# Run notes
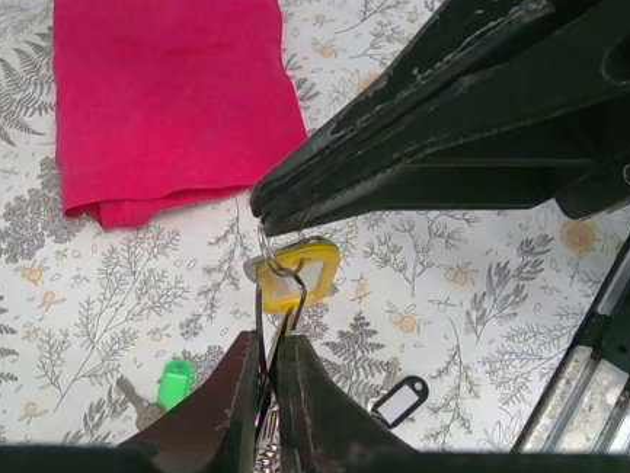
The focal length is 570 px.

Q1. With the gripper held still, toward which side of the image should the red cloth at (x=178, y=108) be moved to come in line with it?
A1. right

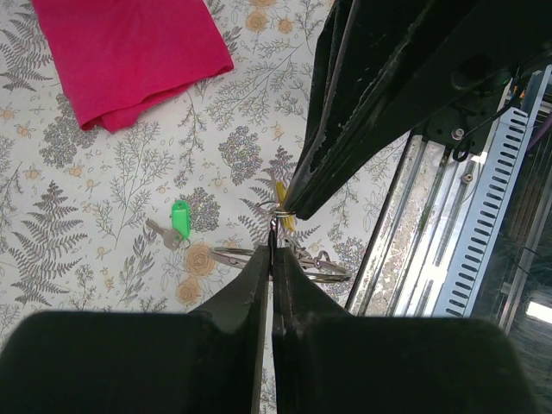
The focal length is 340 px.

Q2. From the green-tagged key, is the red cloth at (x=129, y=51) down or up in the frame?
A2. up

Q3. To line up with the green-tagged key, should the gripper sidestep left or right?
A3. left

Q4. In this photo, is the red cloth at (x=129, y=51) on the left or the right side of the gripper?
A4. left

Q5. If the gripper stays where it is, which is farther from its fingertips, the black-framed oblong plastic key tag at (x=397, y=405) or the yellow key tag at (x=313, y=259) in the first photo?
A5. the black-framed oblong plastic key tag

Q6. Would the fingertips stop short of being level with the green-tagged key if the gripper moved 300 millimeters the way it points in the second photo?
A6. nope

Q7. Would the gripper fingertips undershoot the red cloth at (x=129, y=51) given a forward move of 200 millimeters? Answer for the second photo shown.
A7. yep

